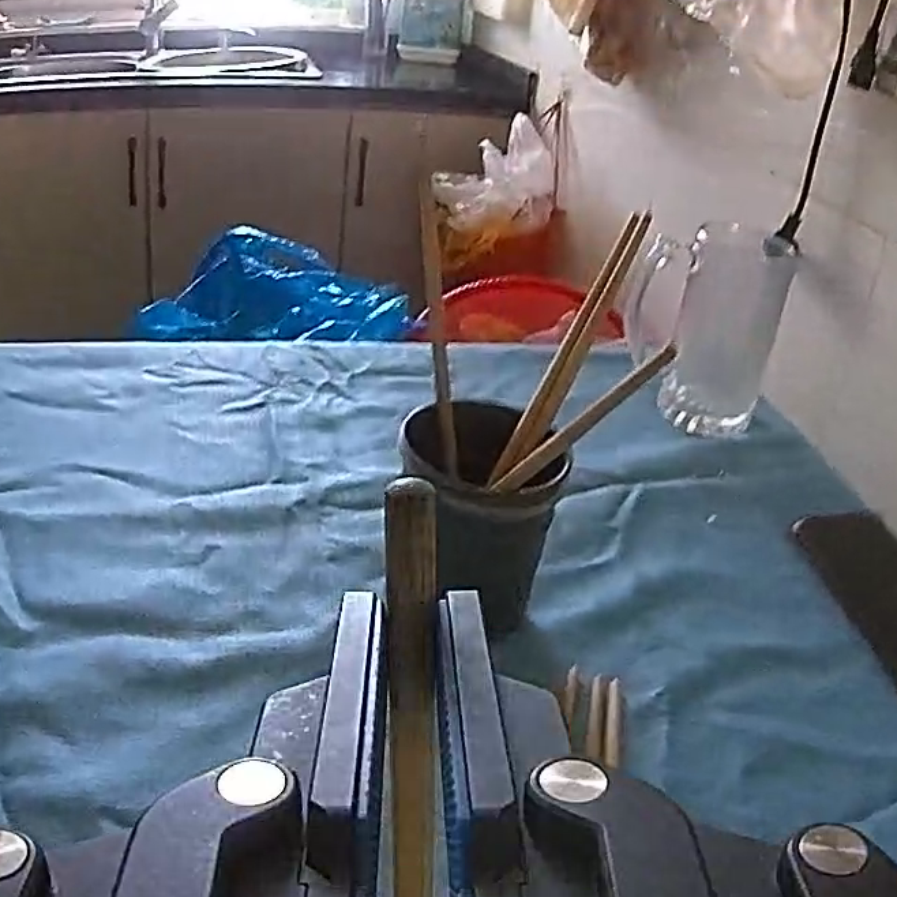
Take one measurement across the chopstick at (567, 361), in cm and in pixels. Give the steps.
Physical size ~ 14.2 cm
Edges: (511, 468), (646, 212)
Size in the image = sqrt((646 - 511)**2 + (468 - 212)**2) = 289 px
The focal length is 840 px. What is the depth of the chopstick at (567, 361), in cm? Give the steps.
Distance = focal length * physical size / size in the image = 840 * 14.2 / 289 = 41.3 cm
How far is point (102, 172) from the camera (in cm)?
140.2
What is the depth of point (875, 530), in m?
0.512
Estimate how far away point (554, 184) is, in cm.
141.7
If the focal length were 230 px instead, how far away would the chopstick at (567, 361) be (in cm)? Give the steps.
Distance = focal length * physical size / size in the image = 230 * 14.2 / 289 = 11.3 cm
